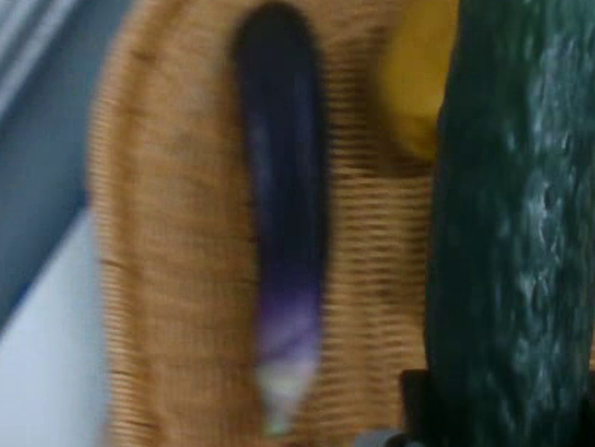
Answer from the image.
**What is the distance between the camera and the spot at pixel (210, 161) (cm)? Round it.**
About 43cm.

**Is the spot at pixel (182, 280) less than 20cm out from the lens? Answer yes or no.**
No.

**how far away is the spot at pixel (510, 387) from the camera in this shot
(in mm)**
About 148mm.

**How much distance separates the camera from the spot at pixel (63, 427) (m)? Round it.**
About 0.45m.

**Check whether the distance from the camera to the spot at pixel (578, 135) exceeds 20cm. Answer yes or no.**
No.

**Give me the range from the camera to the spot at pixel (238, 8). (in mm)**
About 426mm.

